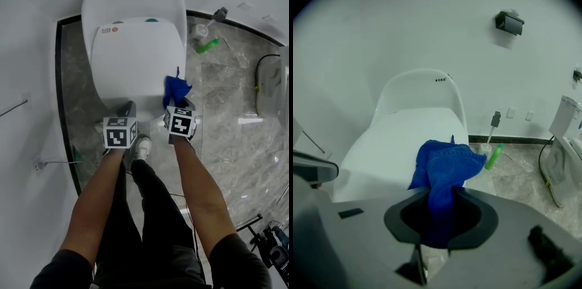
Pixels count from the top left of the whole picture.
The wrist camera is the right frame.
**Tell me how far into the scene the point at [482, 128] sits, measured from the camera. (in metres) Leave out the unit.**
0.749

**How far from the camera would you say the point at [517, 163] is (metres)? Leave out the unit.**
0.601

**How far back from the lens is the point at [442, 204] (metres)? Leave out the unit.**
0.079

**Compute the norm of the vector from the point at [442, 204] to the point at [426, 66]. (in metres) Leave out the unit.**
0.721

